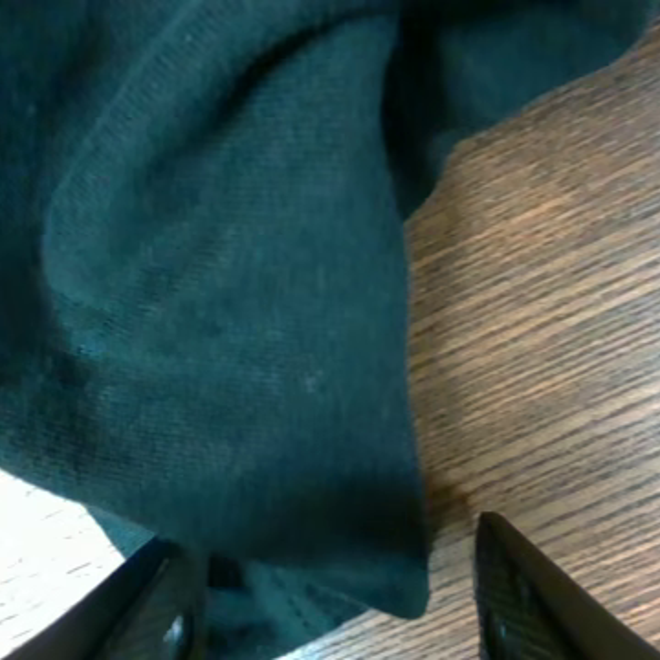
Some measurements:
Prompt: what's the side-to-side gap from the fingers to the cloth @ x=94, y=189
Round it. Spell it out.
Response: left: three centimetres

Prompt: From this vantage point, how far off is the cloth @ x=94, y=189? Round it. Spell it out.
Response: seven centimetres

